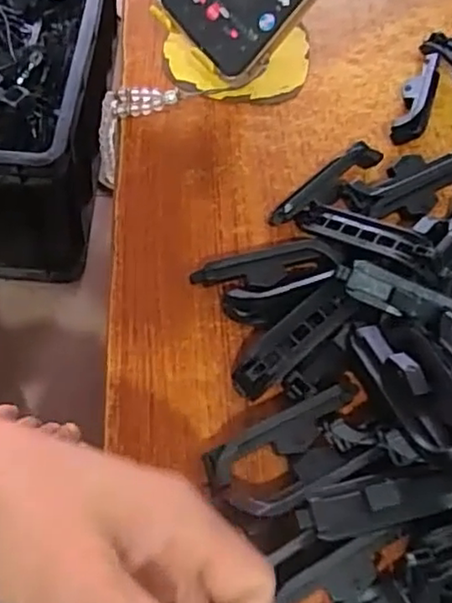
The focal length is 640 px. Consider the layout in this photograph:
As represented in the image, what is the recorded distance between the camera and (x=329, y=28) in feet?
1.358

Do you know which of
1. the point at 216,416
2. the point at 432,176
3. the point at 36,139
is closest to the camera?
the point at 216,416

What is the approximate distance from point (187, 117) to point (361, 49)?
0.133 meters

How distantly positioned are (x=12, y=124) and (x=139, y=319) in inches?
20.58

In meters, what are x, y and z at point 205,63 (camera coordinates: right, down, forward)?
(-0.011, -0.134, 0.342)

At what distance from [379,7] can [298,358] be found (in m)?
0.271

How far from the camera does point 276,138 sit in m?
0.367

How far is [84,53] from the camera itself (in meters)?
0.775

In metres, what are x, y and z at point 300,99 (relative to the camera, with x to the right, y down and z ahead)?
(0.046, -0.125, 0.382)

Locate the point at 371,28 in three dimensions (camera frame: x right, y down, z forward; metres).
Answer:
(0.099, -0.185, 0.415)

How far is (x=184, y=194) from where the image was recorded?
0.341 m

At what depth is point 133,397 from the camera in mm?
295

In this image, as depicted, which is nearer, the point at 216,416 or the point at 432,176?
the point at 216,416

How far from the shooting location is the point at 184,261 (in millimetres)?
325

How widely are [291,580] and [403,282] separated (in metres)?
0.131

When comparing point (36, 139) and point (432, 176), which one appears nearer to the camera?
point (432, 176)

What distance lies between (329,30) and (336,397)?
10.02 inches

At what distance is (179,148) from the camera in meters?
0.352

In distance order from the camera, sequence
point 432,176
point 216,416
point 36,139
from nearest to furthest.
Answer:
point 216,416, point 432,176, point 36,139

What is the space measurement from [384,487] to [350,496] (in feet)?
0.045

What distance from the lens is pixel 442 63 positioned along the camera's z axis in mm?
397

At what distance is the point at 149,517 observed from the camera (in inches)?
7.88
